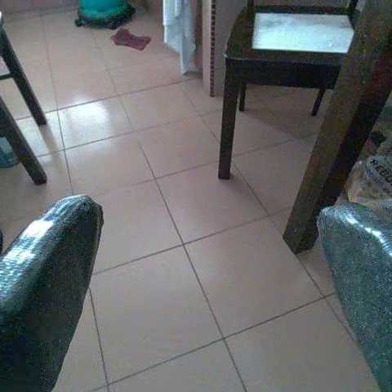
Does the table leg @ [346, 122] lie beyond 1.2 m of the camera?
nope
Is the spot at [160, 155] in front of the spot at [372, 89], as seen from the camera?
nope
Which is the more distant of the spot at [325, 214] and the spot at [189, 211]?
the spot at [189, 211]
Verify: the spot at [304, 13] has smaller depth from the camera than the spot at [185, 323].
nope
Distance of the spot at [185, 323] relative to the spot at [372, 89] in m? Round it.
0.63 m
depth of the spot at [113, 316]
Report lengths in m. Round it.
0.82 m
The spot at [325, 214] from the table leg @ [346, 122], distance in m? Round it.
0.56 m
